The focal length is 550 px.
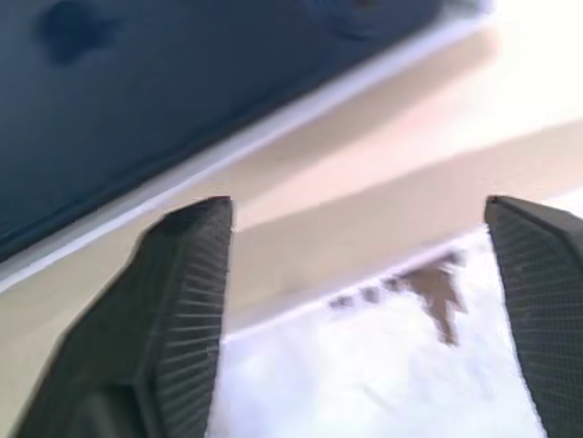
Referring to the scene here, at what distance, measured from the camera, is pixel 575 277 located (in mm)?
69

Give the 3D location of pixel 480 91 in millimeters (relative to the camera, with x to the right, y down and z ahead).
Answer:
(67, -45, 187)

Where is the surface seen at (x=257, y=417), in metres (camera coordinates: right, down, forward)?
(-0.010, 0.058, 0.165)

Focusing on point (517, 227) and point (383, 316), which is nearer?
point (517, 227)

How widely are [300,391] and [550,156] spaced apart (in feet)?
0.391

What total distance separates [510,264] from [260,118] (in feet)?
0.271

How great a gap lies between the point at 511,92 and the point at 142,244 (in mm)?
157

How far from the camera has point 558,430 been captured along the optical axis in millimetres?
76

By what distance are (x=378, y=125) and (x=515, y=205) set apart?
0.091m

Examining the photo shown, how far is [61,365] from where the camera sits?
0.206ft

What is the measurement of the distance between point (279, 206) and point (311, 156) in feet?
0.061

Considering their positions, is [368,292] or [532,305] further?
[368,292]

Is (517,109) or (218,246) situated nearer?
(218,246)

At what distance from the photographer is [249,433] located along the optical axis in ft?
0.537

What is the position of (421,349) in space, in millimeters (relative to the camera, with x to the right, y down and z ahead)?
(41, 41, 176)

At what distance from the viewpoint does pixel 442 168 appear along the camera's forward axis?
0.183 meters

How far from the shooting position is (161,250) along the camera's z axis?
7.6 centimetres

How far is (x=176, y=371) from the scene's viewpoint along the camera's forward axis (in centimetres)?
6.7

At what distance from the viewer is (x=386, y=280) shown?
0.176 meters

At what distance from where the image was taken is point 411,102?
0.180 m

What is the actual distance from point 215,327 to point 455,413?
0.121 meters
